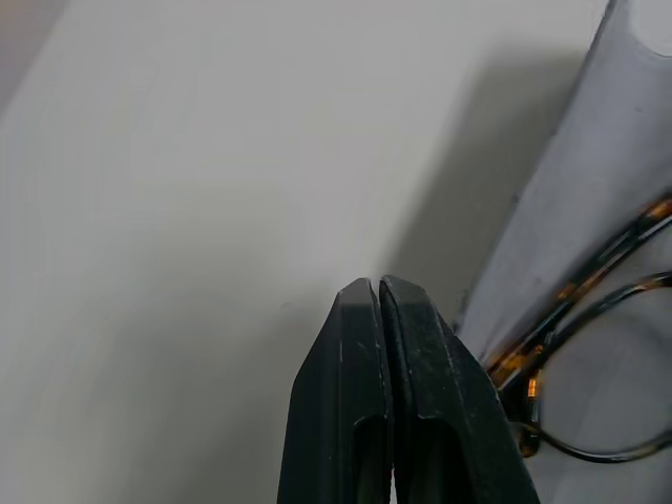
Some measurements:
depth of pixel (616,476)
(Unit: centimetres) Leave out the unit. 10.7
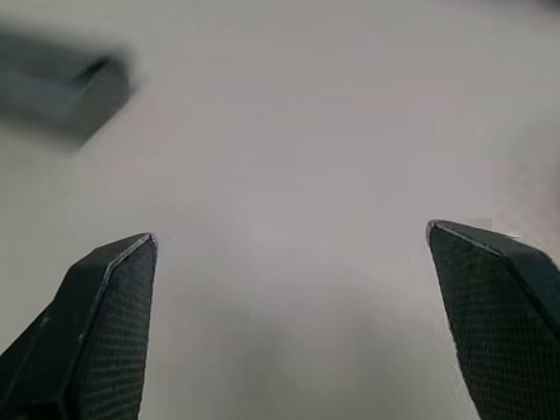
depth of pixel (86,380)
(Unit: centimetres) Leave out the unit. 6.0
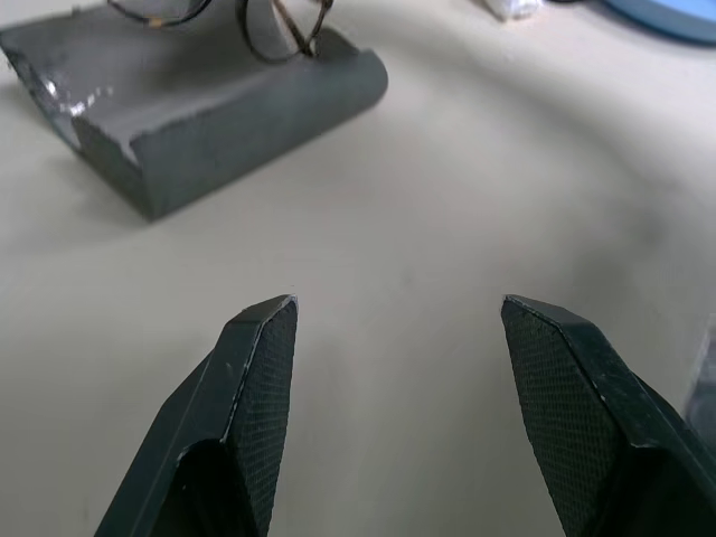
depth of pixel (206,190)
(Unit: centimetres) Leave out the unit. 19.7
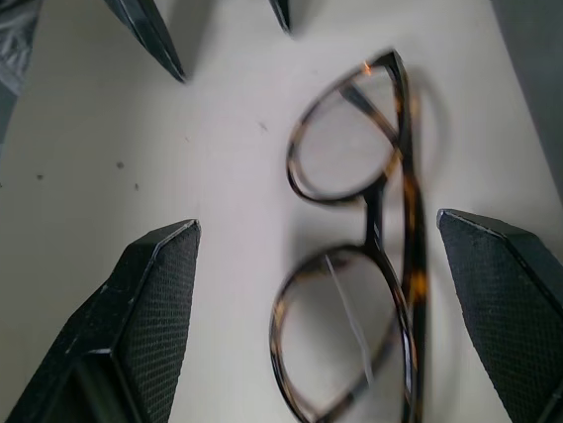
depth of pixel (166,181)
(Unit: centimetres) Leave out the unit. 15.2
